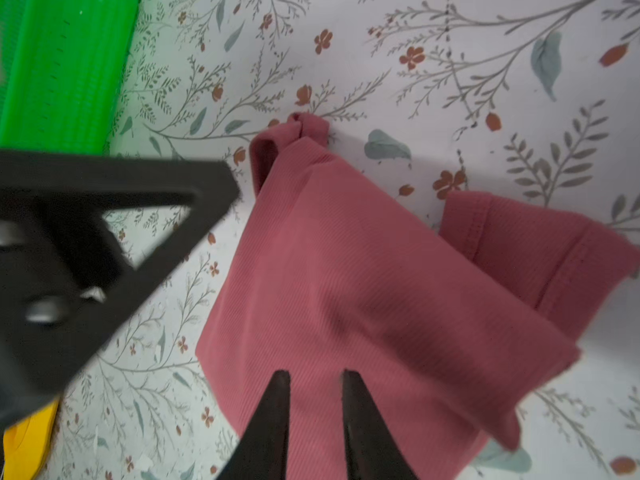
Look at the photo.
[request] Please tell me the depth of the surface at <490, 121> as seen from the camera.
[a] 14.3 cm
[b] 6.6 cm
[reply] a
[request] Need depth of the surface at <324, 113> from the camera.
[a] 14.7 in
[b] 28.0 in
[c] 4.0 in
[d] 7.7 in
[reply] d
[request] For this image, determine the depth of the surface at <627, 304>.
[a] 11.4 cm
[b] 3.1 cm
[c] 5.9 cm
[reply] a
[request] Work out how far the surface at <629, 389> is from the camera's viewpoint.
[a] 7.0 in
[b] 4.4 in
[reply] b
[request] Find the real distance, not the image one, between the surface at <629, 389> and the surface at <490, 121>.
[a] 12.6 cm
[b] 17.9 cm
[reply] a
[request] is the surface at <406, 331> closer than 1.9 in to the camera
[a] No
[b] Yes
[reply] a
